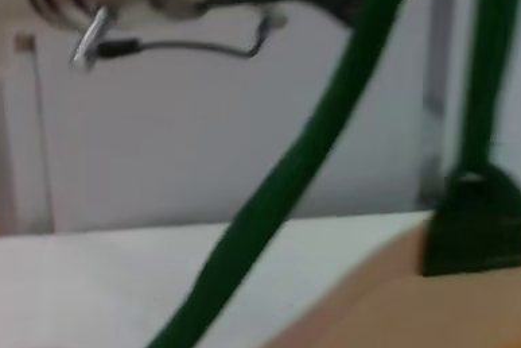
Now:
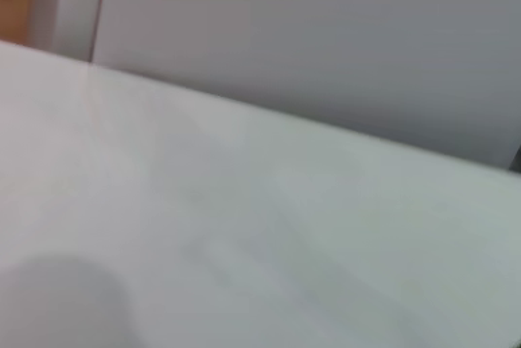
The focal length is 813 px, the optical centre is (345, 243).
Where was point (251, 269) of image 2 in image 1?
[216, 333]
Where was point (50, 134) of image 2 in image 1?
[38, 288]
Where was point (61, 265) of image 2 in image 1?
out of view
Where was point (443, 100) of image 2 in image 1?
[340, 174]
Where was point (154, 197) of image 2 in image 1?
[129, 307]
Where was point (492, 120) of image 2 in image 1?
[385, 178]
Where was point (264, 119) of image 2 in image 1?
[200, 230]
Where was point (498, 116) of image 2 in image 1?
[389, 173]
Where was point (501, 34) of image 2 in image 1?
[366, 110]
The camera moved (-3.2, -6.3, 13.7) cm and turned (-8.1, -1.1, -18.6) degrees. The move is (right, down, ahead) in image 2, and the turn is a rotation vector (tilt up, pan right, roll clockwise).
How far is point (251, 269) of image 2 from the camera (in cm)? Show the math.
Match in image 1: (216, 333)
Lens distortion: small
Without the rotation = (216, 333) rotated by (8.1, 1.1, 18.6) degrees = (229, 177)
Shift in y = 177 − 269 = -92 px
Pixels from centre = 177 − 243 = -66 px
Depth = (focal length × move down − pixels from centre × move ahead) ÷ shift = (813 × (-6.3) − (-66) × 13.7) ÷ (-92) = (-5121.9 − (-904.2)) ÷ (-92) = -4217.7 ÷ (-92) = 45.8 cm
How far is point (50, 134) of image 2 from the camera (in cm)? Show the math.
Match in image 1: (38, 288)
Lens distortion: small
Without the rotation = (38, 288) rotated by (8.1, 1.1, 18.6) degrees = (73, 77)
Shift in y = 77 − 134 = -57 px
Pixels from centre = 77 − 243 = -166 px
Depth = (focal length × move down − pixels from centre × move ahead) ÷ shift = (813 × (-6.3) − (-166) × 13.7) ÷ (-57) = (-5121.9 − (-2274.2)) ÷ (-57) = -2847.7 ÷ (-57) = 50.0 cm
